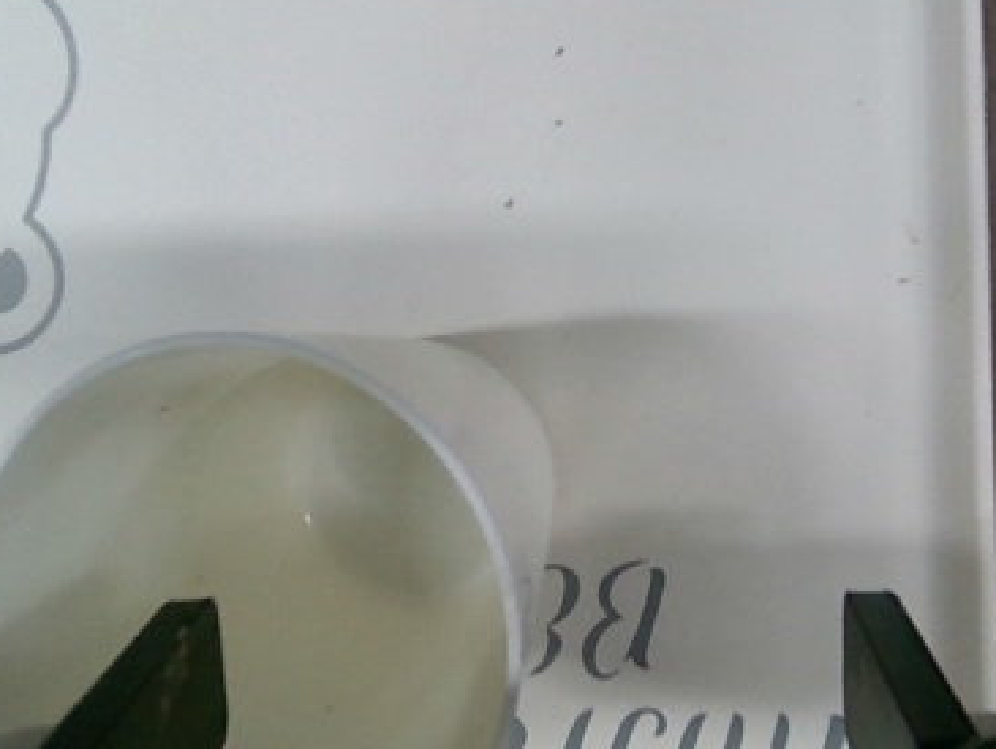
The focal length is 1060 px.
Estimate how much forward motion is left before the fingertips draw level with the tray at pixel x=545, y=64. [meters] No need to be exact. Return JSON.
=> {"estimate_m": 0.06}
